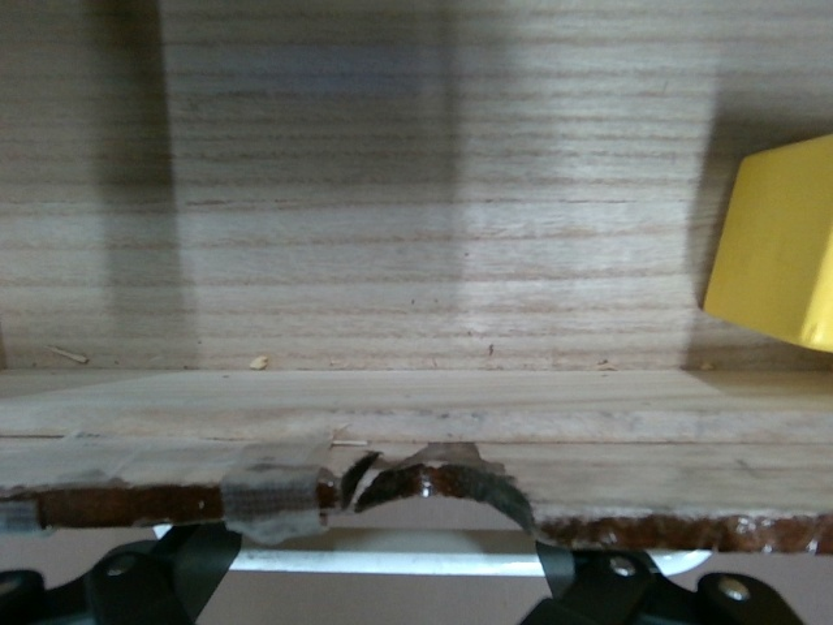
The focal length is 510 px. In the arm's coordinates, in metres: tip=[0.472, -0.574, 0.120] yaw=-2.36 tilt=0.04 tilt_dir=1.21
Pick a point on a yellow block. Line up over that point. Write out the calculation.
Yellow block: pixel (771, 285)
Going straight down, the gripper lands at: (396, 473)
Error right in the image ≈ 0.116 m
Error up in the image ≈ 0.071 m
Image right, in the arm's axes = (cos(yaw), sin(yaw)) = (cos(-2.36), sin(-2.36)) = (-0.710, -0.704)
Image up, in the arm's axes = (-sin(yaw), cos(yaw)) = (0.704, -0.710)
Move = error right · image right + error up · image up = 0.116 · (-0.710, -0.704) + 0.071 · (0.704, -0.710) = (-0.032, -0.132) m
New position = tip + move = (0.472, -0.574) + (-0.032, -0.132) = (0.440, -0.706) m
Distance to move = √((-0.032)² + (-0.132)²) = 0.136 m
Lined up before the move (within 0.02 m)? 0.136 ≥ 0.02, so no
